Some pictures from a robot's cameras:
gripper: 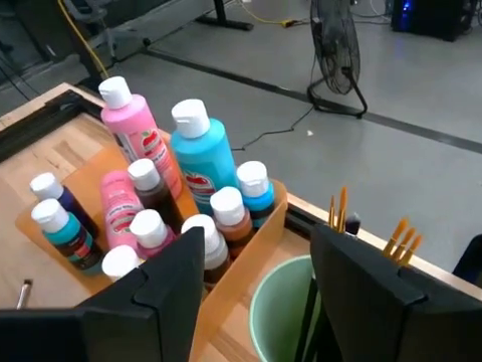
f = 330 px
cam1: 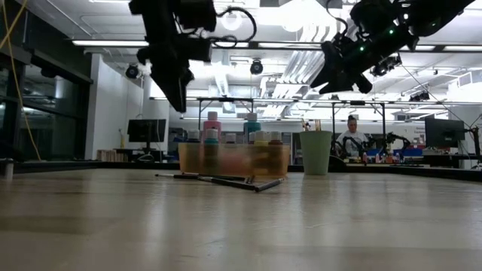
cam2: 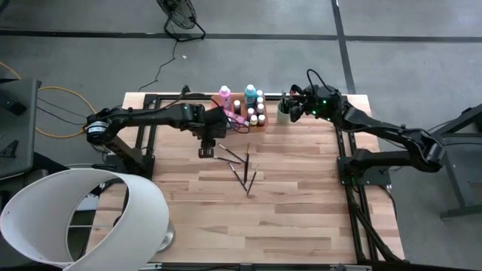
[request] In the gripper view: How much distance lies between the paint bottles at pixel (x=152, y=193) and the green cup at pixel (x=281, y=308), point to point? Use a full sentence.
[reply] The real-world distance between the paint bottles at pixel (x=152, y=193) and the green cup at pixel (x=281, y=308) is approximately 17.6 cm.
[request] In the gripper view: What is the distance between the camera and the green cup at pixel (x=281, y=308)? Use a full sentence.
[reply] The distance from the camera to the green cup at pixel (x=281, y=308) is 22.3 cm.
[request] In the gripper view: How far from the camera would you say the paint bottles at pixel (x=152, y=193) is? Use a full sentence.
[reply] In camera coordinates, the paint bottles at pixel (x=152, y=193) has a depth of 33.1 cm.
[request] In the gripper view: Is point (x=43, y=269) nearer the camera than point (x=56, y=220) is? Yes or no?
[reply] no
